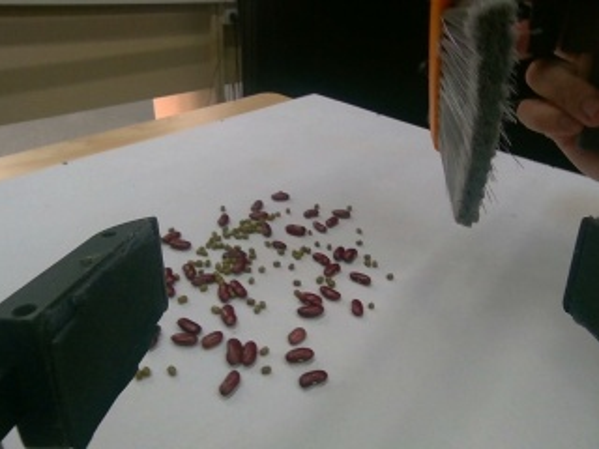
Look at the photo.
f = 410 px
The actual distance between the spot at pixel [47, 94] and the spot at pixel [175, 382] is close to one hundred forty-two centimetres.
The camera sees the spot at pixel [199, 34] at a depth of one hundred fifty-nine centimetres.
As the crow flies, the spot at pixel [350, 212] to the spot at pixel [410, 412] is nineteen centimetres.
